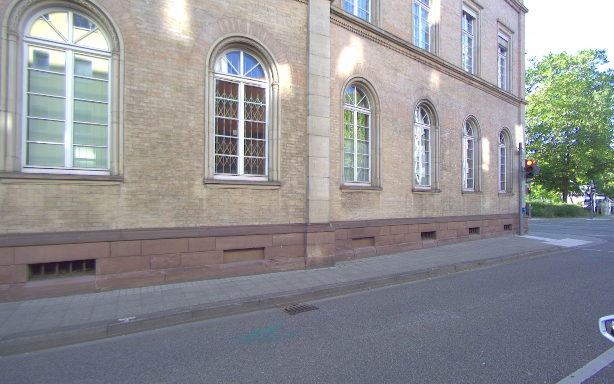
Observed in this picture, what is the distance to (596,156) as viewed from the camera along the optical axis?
34.6m

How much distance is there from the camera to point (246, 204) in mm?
6352

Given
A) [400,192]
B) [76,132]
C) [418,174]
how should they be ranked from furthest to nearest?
[418,174]
[400,192]
[76,132]

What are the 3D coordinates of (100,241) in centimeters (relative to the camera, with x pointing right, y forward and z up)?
(-339, 512, -74)

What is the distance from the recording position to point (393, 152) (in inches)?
362

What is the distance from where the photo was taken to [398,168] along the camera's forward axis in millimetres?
9363

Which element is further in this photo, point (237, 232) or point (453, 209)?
point (453, 209)

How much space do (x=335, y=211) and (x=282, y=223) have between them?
164 centimetres

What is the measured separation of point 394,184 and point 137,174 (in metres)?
6.63

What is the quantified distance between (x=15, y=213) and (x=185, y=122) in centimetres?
282

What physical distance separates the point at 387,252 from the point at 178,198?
5666 mm

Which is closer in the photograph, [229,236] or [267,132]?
[229,236]

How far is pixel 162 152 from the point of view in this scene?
18.4ft

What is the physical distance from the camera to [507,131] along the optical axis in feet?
46.2

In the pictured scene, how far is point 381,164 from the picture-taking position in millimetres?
8887

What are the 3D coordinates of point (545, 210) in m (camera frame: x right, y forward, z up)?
(23.17, 30.91, -1.52)

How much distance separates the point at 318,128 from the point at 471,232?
8.17 meters

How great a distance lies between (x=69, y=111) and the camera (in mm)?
5350

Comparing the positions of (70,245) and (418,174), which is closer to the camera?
(70,245)

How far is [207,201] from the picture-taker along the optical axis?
19.7 feet

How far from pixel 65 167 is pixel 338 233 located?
5.55 m

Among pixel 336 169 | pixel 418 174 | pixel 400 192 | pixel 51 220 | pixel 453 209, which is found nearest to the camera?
pixel 51 220

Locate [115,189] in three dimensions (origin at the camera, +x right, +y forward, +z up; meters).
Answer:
(-3.24, 5.27, 0.08)
